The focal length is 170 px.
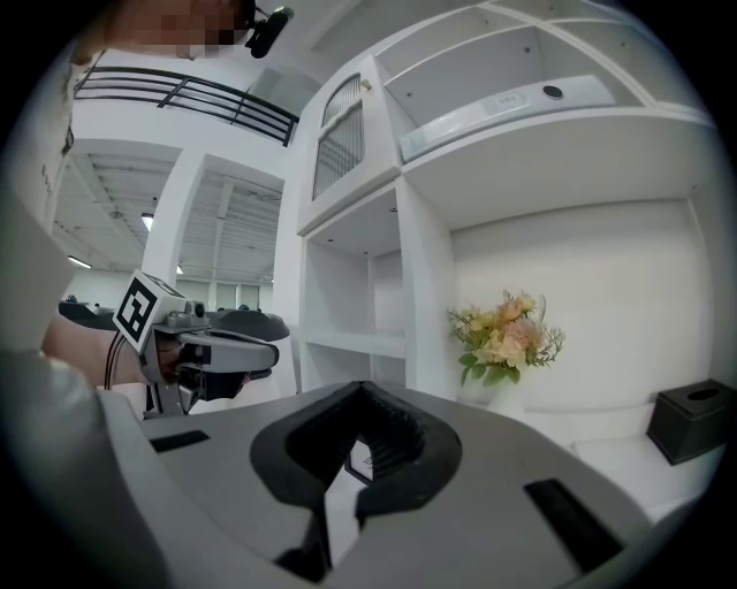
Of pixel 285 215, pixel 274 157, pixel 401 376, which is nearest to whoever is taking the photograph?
pixel 401 376

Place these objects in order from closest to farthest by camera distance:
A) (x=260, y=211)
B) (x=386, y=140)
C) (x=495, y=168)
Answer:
(x=495, y=168)
(x=386, y=140)
(x=260, y=211)

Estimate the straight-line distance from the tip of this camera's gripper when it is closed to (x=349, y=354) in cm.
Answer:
37.7

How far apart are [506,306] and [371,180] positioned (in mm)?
303

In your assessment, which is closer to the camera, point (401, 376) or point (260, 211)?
point (401, 376)

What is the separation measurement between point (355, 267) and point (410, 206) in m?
0.303

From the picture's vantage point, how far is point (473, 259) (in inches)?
14.42

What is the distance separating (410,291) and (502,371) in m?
0.199

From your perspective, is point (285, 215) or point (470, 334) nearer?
point (470, 334)

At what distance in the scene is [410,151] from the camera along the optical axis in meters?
0.210

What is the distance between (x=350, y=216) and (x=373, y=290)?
0.962 ft

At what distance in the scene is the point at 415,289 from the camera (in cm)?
21.0

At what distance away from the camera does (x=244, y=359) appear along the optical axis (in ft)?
0.468

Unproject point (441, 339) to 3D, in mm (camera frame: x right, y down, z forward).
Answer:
(124, 70, 266)

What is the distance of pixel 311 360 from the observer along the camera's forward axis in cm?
38.4

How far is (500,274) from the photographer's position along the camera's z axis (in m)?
0.325

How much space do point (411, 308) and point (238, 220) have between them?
3.103 metres

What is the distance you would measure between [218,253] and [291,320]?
3564 mm

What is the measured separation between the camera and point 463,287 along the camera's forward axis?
1.249ft

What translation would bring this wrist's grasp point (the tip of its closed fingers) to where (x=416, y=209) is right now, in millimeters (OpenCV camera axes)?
(84, -185, 135)

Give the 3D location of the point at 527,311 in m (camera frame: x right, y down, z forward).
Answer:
(0.271, 0.023, 0.228)

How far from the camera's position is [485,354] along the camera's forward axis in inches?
9.63

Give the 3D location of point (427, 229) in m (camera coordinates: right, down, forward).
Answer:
(0.103, -0.113, 0.269)

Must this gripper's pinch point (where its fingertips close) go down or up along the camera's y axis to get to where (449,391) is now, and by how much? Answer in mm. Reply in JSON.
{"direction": "down", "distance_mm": 131}

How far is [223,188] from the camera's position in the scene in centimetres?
149.8

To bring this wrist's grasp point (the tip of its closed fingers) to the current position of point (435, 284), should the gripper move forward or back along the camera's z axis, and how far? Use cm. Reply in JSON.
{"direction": "forward", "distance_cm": 16.0}
